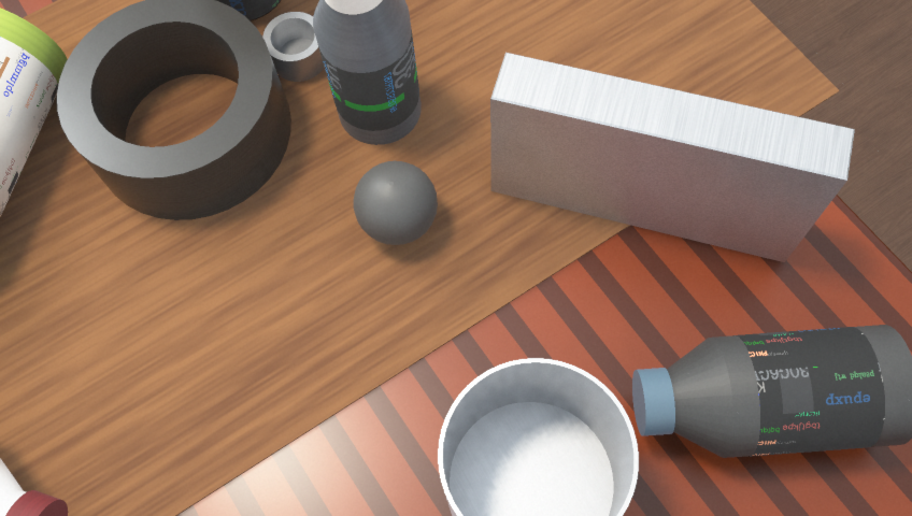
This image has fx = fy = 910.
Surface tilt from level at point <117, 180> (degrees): 90
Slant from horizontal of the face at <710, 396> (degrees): 34
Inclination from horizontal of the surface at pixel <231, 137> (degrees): 0
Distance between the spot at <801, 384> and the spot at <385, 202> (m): 0.206
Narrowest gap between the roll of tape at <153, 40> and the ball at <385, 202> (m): 0.054
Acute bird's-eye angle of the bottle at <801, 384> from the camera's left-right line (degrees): 4
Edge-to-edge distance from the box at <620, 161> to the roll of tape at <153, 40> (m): 0.116
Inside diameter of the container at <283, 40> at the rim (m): 0.025
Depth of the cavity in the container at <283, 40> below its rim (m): 0.018
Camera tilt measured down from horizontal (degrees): 67
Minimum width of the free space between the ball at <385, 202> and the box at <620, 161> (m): 0.030
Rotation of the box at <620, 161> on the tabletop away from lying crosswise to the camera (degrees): 16
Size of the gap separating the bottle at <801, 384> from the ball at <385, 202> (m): 0.124
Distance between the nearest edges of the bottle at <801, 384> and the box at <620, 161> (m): 0.045
